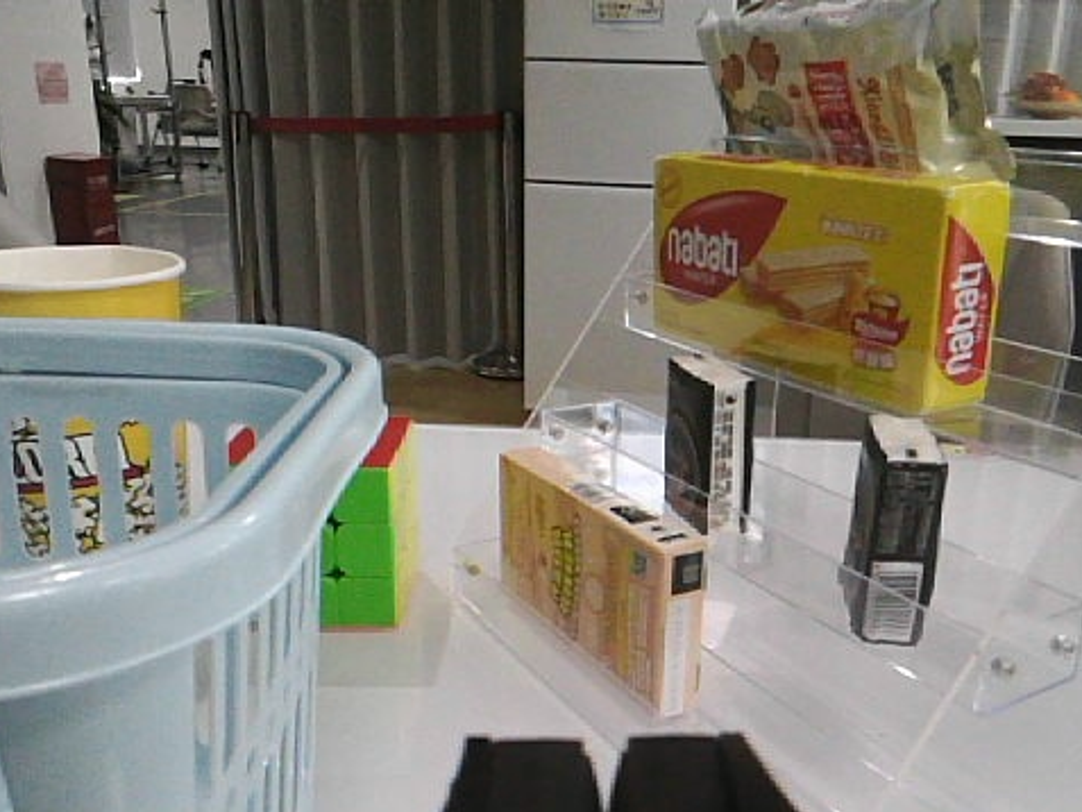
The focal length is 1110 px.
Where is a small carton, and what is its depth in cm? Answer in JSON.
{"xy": [842, 277], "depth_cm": 47.5}
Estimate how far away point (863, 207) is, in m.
0.458
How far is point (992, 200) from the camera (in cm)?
43.3
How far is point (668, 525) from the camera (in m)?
0.494
